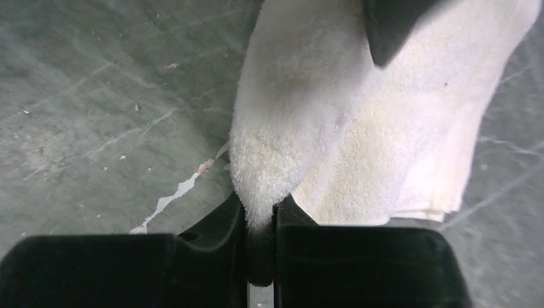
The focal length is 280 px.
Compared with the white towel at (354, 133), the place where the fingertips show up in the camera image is lower.
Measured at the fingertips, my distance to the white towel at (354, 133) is 2.4 in.
